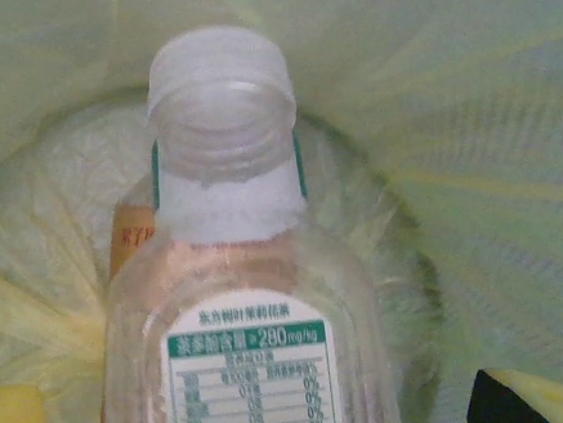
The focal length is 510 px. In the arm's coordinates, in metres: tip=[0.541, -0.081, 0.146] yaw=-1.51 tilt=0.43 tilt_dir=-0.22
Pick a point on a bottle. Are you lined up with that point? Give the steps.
Bottle: at (231, 324)
Spot straight below the gripper: (253, 389)
Offset right in the image: about -0.003 m
Offset up in the image: about 0.013 m
Image right, in the arm's axes = (cos(yaw), sin(yaw)) = (cos(-1.51), sin(-1.51)) = (0.061, -0.998)
Image up, in the arm's axes = (-sin(yaw), cos(yaw)) = (0.998, 0.061)
Move = offset right * image right + offset up * image up = -0.003 * (0.061, -0.998) + 0.013 * (0.998, 0.061) = (0.013, 0.004) m
Goal = tip + move = (0.541, -0.081) + (0.013, 0.004) = (0.554, -0.077) m
Distance to move = sqrt(0.013^2 + 0.004^2) = 0.014 m
Lined up (within 0.02 m)? 0.014 < 0.02, so yes
